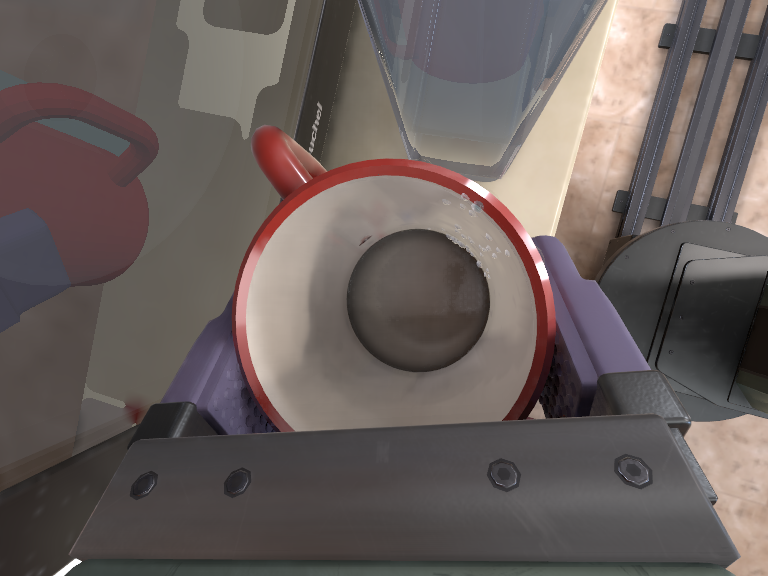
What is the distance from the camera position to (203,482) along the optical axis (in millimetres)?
65

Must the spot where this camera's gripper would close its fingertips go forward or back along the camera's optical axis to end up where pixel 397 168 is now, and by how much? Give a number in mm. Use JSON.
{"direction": "back", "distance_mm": 41}

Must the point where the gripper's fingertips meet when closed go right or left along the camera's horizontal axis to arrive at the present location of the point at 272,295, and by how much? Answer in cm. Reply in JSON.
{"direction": "left", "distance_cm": 3.8}

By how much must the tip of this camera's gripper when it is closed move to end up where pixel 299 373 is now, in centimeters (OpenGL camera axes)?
(-3.2, -2.3, 1.2)

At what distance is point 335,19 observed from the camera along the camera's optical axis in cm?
23.5

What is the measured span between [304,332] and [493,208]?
7.9 cm

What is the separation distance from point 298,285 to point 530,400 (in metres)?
0.08

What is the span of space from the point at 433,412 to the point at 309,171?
0.10m

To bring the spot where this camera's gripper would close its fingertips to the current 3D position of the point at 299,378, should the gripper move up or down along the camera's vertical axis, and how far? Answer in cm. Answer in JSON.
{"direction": "down", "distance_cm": 2.4}

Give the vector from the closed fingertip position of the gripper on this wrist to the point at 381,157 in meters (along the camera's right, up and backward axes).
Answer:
(-0.007, 0.098, -0.145)

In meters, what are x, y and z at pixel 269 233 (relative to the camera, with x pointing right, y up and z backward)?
(-0.029, 0.014, -0.097)

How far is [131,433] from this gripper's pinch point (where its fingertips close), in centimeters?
11.9

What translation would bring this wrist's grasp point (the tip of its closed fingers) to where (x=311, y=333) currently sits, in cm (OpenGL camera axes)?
(-3.2, -1.3, -0.9)

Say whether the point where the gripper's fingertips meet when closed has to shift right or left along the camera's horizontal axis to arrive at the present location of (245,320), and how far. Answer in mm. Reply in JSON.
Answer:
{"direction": "left", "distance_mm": 41}

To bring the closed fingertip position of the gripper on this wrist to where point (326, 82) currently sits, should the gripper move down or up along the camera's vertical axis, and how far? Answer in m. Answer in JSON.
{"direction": "up", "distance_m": 0.135}

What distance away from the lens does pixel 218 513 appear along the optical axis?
2.38 inches

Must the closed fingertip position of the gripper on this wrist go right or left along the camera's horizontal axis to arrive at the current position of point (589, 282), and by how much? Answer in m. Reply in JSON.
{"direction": "right", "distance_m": 0.045}

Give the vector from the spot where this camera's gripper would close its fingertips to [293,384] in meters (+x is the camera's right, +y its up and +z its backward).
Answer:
(-0.032, -0.025, 0.018)

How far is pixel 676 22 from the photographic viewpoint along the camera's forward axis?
101.0 cm

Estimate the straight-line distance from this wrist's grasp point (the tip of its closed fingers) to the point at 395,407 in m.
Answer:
0.04
